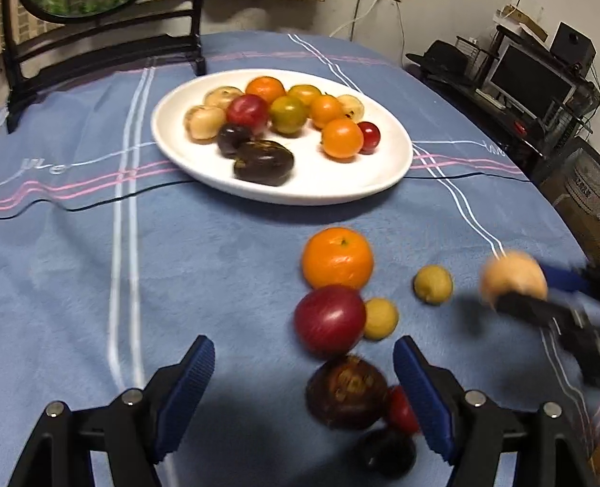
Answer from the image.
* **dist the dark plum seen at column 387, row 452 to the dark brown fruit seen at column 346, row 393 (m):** 0.038
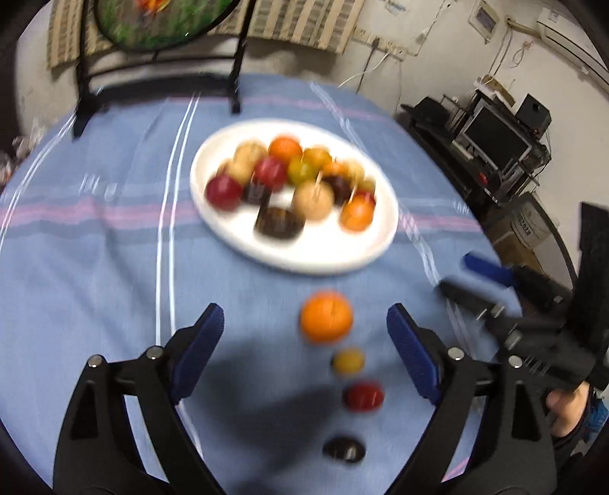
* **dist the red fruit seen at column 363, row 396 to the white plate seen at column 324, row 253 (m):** 0.147
